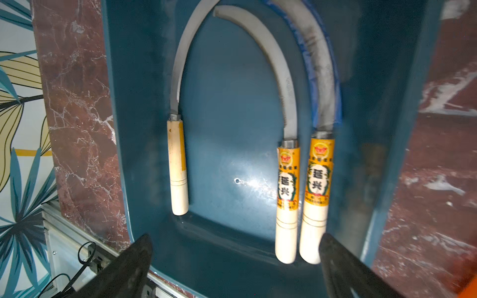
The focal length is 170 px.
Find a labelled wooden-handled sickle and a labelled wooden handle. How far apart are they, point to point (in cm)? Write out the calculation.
Labelled wooden-handled sickle: pixel (234, 14), depth ≈ 17.6 cm
Labelled wooden handle: pixel (178, 170), depth ≈ 22.9 cm
Difference in the image plane ≈ 17.8 cm
Depth difference = 22.9 - 17.6 = 5.3 cm
Total distance = sqrt(difference in the image plane^2 + depth difference^2) = sqrt(17.8^2 + 5.3^2) = 18.6 cm
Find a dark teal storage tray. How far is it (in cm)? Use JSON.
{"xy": [214, 253], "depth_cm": 22.9}
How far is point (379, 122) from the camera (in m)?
0.11
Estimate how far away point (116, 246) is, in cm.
36.7
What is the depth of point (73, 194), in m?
0.39
